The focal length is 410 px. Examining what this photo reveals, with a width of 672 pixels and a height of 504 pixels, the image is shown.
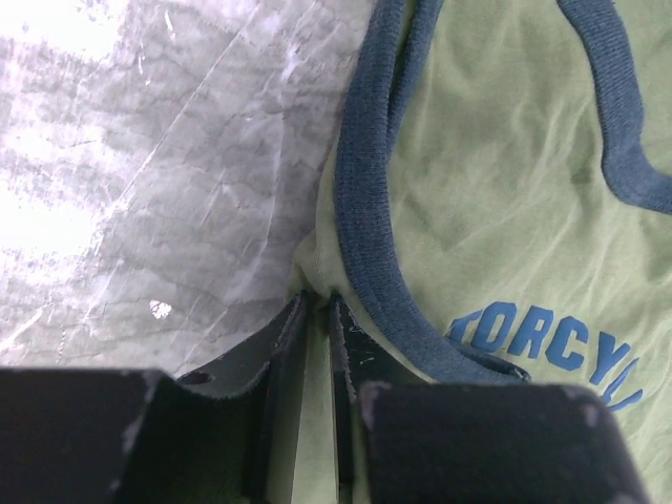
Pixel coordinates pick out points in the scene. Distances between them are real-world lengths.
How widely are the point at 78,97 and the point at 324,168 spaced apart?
72 millimetres

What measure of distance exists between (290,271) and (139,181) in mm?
56

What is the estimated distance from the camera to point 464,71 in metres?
0.141

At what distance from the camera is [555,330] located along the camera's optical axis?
206 millimetres

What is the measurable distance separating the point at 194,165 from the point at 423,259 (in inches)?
3.63

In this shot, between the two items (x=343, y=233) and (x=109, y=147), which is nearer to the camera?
(x=109, y=147)

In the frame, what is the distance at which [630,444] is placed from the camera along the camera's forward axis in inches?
10.82

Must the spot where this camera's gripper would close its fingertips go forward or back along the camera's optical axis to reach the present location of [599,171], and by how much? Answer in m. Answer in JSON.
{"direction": "forward", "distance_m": 0.028}

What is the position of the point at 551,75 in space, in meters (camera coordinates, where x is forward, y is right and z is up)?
(0.152, 0.081, 0.067)

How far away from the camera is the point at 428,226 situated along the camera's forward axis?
6.27 inches

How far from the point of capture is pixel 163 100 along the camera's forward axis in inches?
4.47

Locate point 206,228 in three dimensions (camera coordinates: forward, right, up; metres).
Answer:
(0.130, -0.041, 0.008)

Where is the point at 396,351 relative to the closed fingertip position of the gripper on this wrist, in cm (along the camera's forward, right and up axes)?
(1.9, 3.1, -2.2)

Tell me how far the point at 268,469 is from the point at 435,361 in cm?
11.7

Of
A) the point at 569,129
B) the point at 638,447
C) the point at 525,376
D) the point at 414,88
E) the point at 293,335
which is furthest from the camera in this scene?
the point at 638,447

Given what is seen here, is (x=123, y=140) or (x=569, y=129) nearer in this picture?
(x=123, y=140)

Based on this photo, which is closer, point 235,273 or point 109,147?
point 109,147

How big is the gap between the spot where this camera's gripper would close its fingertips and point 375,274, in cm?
2.3

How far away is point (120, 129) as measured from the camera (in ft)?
0.369

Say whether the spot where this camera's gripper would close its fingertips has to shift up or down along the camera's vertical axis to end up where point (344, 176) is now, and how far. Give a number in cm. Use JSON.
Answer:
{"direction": "up", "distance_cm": 4.3}

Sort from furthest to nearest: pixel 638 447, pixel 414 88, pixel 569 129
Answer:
pixel 638 447 > pixel 569 129 > pixel 414 88

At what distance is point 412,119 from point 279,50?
5.0 centimetres

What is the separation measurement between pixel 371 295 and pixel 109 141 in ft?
0.322

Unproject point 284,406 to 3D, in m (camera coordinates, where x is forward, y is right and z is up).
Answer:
(0.093, -0.011, -0.035)

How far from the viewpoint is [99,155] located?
11.3cm

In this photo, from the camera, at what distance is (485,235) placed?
169 mm

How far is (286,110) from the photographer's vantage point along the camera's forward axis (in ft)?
0.411
